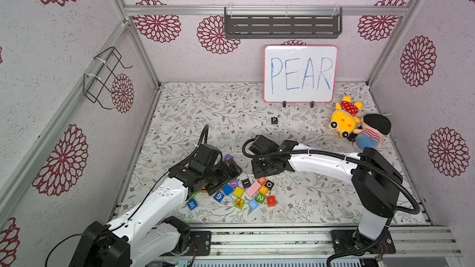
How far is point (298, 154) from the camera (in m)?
0.59
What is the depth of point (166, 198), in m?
0.53
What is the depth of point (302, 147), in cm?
61.0
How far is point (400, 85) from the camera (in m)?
1.03
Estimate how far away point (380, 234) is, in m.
0.61
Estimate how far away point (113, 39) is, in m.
0.88
